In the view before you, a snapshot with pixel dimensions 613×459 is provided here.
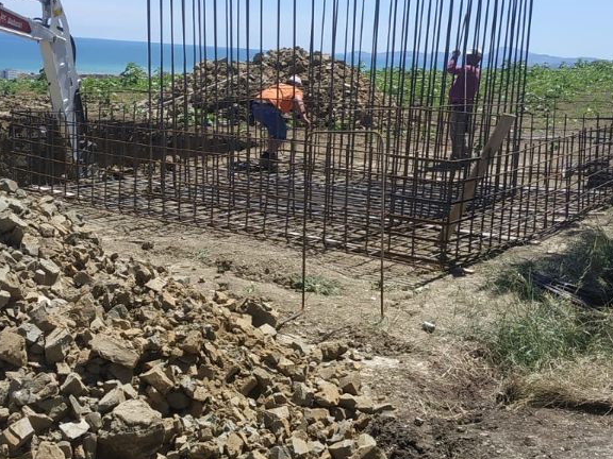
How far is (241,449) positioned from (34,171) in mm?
7409

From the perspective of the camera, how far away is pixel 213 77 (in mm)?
17819

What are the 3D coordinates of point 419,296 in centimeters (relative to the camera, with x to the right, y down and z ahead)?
(84, 50, 699)

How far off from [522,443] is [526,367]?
3.24 ft

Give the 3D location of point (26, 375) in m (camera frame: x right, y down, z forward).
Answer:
(-1.30, 0.68, 4.25)

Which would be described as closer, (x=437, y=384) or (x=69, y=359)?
(x=69, y=359)

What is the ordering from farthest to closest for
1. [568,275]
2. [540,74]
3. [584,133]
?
[540,74] → [584,133] → [568,275]

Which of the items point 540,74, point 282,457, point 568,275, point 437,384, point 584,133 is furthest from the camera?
point 540,74

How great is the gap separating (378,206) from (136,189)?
2703 mm

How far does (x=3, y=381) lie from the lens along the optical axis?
14.0 feet

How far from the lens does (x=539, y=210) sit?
32.3 feet

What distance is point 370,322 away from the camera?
20.8ft

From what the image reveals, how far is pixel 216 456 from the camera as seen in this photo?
4274 millimetres

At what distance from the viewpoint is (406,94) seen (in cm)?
2090

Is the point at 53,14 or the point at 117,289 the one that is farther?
the point at 53,14

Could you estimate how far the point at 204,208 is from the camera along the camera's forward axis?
9.68m

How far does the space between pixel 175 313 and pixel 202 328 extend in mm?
186

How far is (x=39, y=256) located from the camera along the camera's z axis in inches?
206

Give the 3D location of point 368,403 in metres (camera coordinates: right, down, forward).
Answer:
(0.32, 0.91, 4.96)

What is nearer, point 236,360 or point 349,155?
point 236,360

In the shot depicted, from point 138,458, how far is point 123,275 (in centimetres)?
152

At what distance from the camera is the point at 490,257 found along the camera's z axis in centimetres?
805

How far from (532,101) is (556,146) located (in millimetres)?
11881
